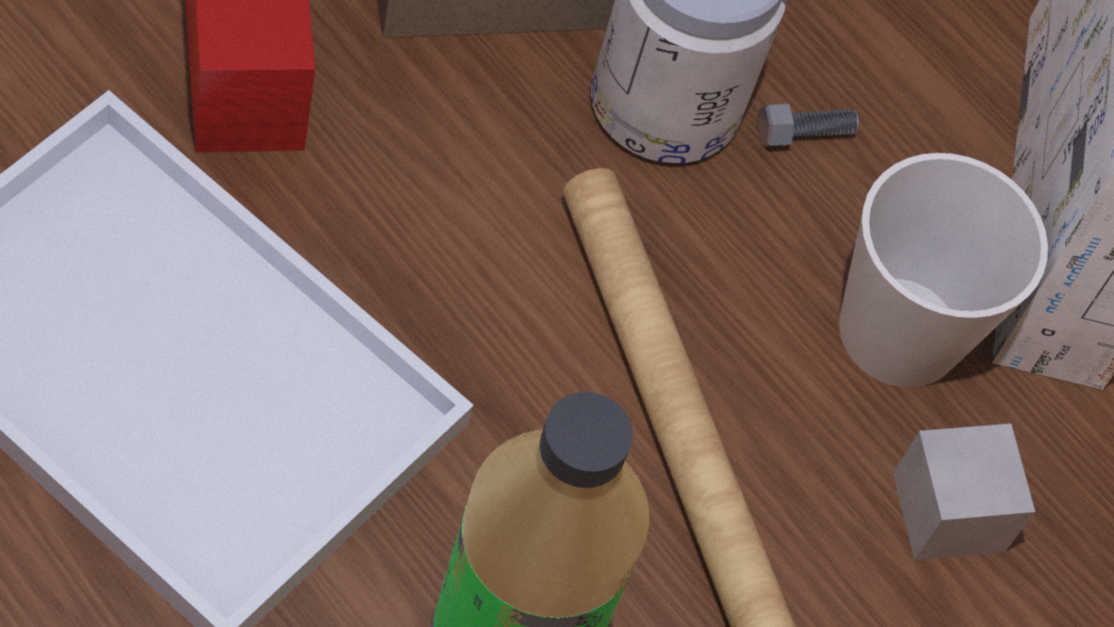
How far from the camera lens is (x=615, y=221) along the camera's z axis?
1124mm

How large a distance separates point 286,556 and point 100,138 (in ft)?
0.71

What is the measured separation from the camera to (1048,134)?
1.15m

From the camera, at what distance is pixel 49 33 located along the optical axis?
45.50 inches

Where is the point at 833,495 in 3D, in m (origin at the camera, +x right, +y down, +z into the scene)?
(0.119, 0.078, 1.103)

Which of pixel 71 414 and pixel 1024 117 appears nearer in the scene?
pixel 71 414

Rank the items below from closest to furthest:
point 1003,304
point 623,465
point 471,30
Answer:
point 623,465 → point 1003,304 → point 471,30

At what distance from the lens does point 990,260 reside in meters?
1.12

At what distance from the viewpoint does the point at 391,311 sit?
3.652 feet

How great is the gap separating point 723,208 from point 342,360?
0.20m

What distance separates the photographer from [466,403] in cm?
107.6

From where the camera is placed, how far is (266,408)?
107.7 centimetres

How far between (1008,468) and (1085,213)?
0.11m

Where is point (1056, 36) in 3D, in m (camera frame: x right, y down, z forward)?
(0.230, -0.128, 1.178)

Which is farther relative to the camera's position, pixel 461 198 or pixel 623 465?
pixel 461 198

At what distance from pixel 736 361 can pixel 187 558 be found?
0.848ft

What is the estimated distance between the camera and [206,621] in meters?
1.01
